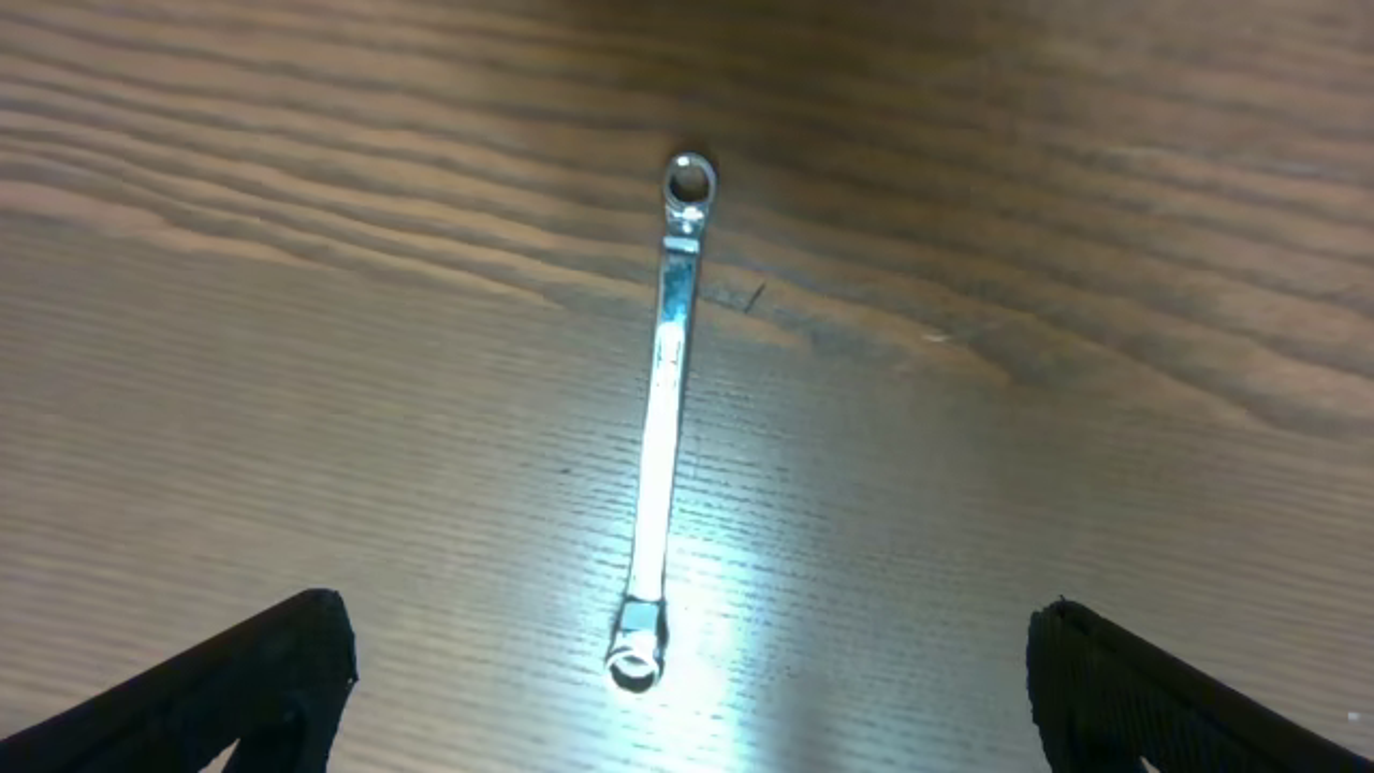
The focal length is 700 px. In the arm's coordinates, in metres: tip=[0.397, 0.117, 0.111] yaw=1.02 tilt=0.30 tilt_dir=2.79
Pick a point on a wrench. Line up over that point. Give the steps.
Wrench: at (664, 409)
Spot straight below the gripper: (710, 433)
Gap right in the image ≈ -0.014 m
Gap up in the image ≈ 0.008 m
Image right, in the arm's axes = (cos(yaw), sin(yaw)) = (cos(1.02), sin(1.02)) = (0.523, 0.852)
Image up, in the arm's axes = (-sin(yaw), cos(yaw)) = (-0.852, 0.523)
Move = gap right × image right + gap up × image up = -0.014 × (0.523, 0.852) + 0.008 × (-0.852, 0.523) = (-0.014, -0.008) m
Goal = tip + move = (0.397, 0.117) + (-0.014, -0.008) = (0.383, 0.109) m
Length of the move = √((-0.014)² + (-0.008)²) = 0.016 m
Lined up to begin with (within 0.02 m)? 0.016 < 0.02, so yes
